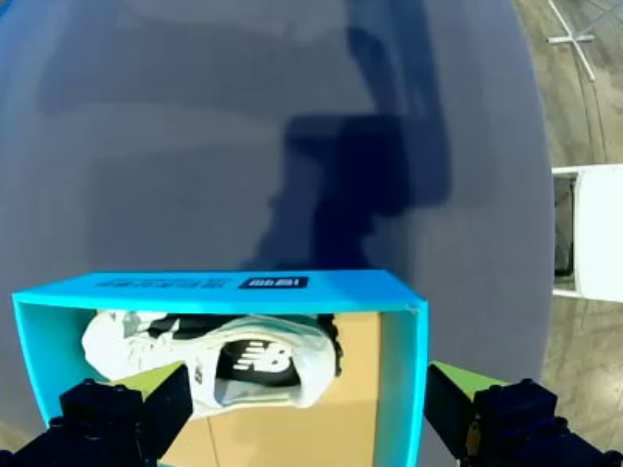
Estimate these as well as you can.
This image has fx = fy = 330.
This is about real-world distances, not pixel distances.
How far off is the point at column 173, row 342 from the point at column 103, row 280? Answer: 0.120 meters.
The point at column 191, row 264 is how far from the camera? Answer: 0.352 meters.
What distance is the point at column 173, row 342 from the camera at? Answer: 0.265 meters.
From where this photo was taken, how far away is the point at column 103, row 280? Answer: 0.305 meters.
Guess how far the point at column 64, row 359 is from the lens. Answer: 0.277 meters.
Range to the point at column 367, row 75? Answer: 0.342 meters.
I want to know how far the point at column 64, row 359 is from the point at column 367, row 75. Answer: 0.479 meters.
